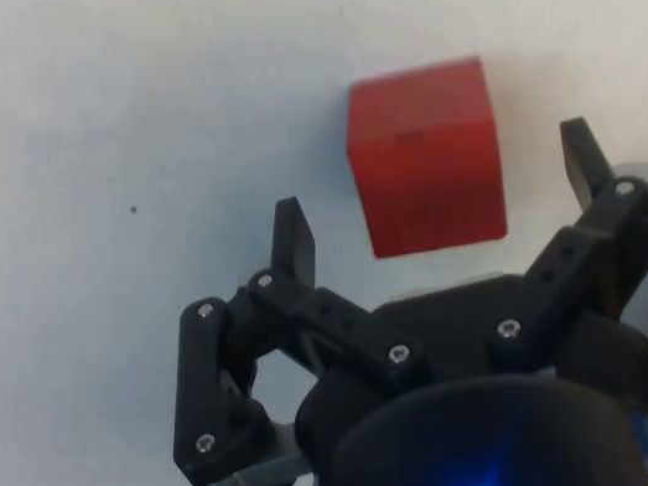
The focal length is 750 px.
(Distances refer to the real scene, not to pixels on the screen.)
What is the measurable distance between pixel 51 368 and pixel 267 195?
6.35 inches

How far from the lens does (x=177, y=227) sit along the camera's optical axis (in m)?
0.333

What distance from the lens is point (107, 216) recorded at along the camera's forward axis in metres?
0.332

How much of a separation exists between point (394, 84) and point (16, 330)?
227 millimetres

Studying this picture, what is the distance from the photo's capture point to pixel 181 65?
29.0 centimetres

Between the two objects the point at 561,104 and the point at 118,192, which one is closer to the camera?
the point at 561,104

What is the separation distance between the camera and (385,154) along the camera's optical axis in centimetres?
24.9

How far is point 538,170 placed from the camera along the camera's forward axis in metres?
0.306

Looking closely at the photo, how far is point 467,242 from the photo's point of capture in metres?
0.267

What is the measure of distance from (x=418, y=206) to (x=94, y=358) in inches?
8.20

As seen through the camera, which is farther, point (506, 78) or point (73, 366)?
point (73, 366)

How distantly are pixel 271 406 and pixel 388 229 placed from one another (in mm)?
168

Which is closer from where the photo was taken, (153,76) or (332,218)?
(153,76)

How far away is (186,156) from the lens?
31.2 centimetres

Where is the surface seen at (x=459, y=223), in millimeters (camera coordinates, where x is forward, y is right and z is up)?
(262, 47, 7)

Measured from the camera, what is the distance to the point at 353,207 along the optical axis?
32.2 cm

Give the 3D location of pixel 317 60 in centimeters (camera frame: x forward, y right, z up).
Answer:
(28.5, -0.2, 6.8)

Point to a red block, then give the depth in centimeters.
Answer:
[426,155], 24.8 centimeters
